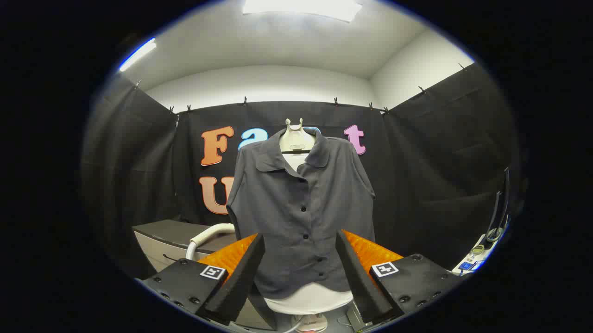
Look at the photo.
The pale dress form at (294, 136) vs pixel (329, 237): is the first one farther from the camera?
Yes
The dark grey shirt at (301, 208) vs pixel (280, 136): is the first one farther from the camera?
No
The white hose at (205, 237) vs pixel (187, 132): is the first one farther from the camera?
No
Pixel (381, 140) vs pixel (208, 175): is the first one farther from the camera?
Yes
Pixel (404, 144) vs pixel (349, 153): is the first one farther from the camera?
Yes
Measure the pale dress form at (294, 136) to the dark grey shirt at (301, 208), straight line. Answer in inches. Leave out the unit.
11.7
Please compute the straight-line distance between pixel (208, 175) and the white hose at (205, 237). Answer in inches. Leave out the unit.
32.1
